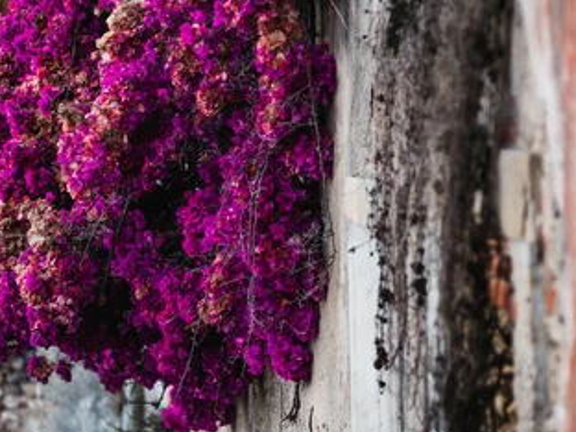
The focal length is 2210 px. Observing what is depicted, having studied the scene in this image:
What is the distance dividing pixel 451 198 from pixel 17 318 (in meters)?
4.33

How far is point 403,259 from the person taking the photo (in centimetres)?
518

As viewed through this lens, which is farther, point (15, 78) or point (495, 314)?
point (15, 78)

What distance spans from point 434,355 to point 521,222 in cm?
93

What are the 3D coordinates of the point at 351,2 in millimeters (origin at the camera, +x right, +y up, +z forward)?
(175, 585, 6060)

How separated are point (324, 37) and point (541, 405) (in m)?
3.06

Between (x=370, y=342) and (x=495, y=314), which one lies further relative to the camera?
(x=370, y=342)

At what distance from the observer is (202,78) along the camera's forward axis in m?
6.71

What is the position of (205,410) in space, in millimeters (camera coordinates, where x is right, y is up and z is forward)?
(-306, -726, 8247)

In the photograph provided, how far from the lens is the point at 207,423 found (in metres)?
8.30

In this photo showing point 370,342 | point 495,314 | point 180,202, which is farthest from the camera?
point 180,202

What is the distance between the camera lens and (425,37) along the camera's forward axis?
4708 mm

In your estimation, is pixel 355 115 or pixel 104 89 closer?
pixel 355 115

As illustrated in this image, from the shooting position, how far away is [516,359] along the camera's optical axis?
399cm

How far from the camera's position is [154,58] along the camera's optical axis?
689 cm

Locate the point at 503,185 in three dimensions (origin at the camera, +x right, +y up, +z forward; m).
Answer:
(0.39, 0.05, 3.99)

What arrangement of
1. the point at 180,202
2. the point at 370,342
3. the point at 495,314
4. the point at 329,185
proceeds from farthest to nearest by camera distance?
the point at 180,202 > the point at 329,185 > the point at 370,342 > the point at 495,314

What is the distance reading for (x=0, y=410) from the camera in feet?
50.9

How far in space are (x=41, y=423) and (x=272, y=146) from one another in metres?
9.25

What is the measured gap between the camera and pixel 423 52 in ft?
15.5

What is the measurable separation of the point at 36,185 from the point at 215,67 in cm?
175

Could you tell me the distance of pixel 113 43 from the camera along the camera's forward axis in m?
6.99

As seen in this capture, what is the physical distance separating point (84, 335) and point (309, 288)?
1921 mm
